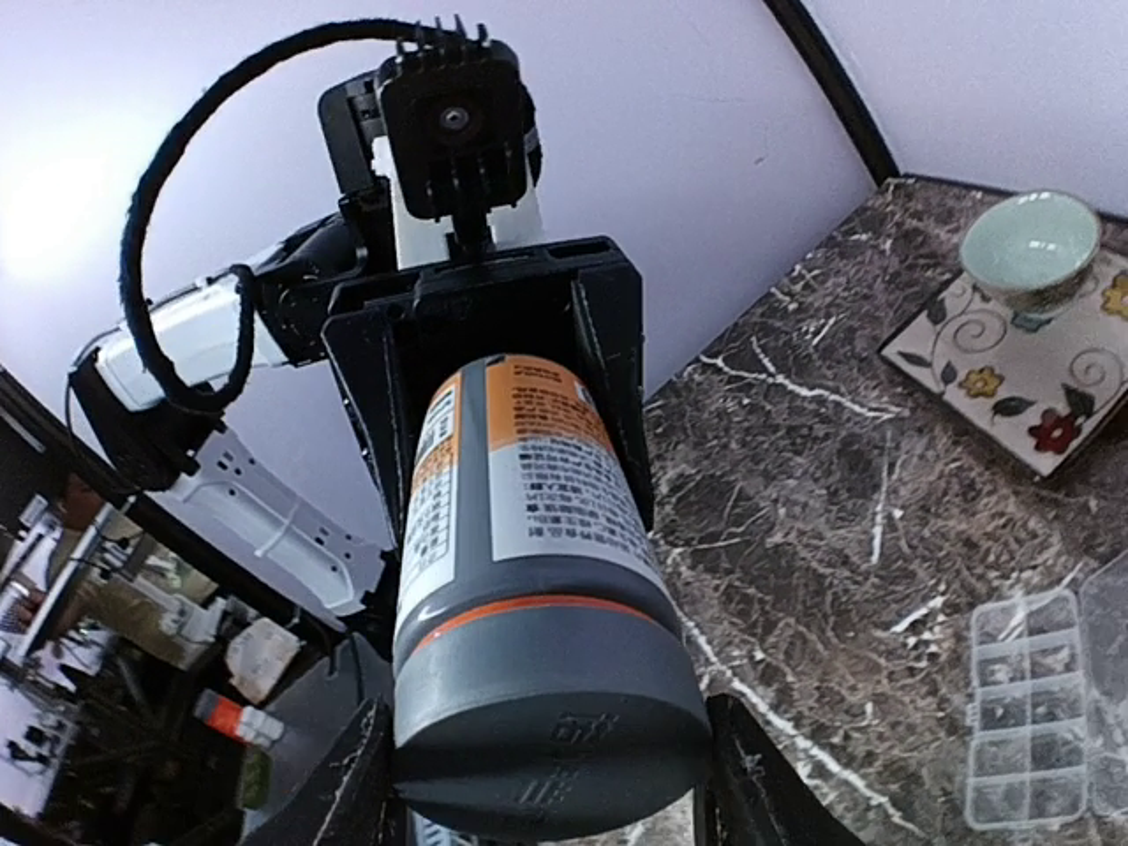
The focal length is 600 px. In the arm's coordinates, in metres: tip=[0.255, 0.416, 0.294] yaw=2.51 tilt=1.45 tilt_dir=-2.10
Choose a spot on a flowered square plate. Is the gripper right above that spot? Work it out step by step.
Flowered square plate: at (1035, 383)
Going straight down, the gripper lands at: (549, 731)
Offset right in the picture ≈ 0.219 m
Offset up in the picture ≈ 0.244 m
Picture right, in the arm's axes = (cos(yaw), sin(yaw)) = (cos(2.51), sin(2.51)) = (-0.807, 0.590)
Picture up, in the arm's axes = (-sin(yaw), cos(yaw)) = (-0.590, -0.807)
Move = offset right · picture right + offset up · picture up = 0.219 · (-0.807, 0.590) + 0.244 · (-0.590, -0.807) = (-0.321, -0.068) m
Goal = tip + move = (0.255, 0.416) + (-0.321, -0.068) = (-0.066, 0.348) m
Distance to move = √((-0.321)² + (-0.068)²) = 0.328 m
Lined up (within 0.02 m)? 0.328 ≥ 0.02, so no
